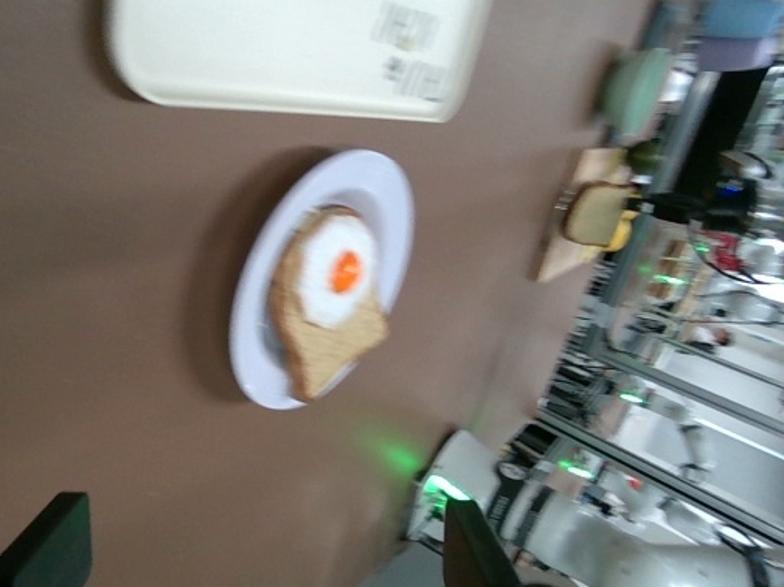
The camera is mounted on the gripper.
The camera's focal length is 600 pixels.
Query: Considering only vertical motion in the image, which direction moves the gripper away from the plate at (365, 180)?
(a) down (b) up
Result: a
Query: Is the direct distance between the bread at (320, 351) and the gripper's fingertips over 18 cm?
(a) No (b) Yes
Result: b
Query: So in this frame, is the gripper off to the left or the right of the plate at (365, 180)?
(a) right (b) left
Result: b
